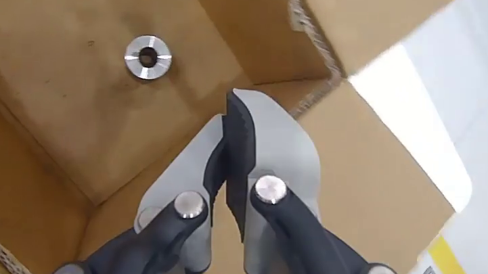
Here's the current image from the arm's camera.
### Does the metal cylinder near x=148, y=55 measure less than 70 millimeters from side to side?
Yes.

